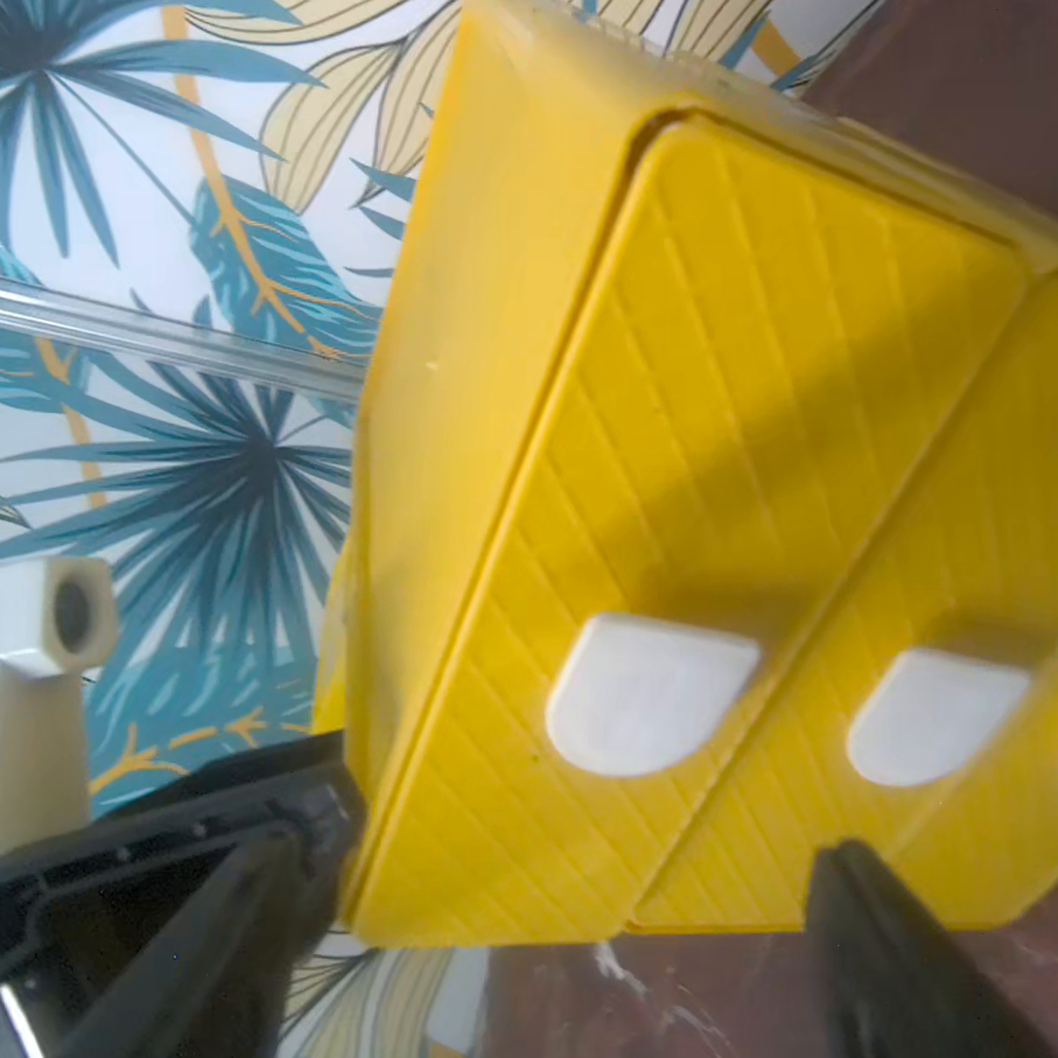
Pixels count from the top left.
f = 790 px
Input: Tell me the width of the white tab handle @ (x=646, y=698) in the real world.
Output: 1.4in
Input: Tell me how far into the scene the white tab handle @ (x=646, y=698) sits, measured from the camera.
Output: 5.8in
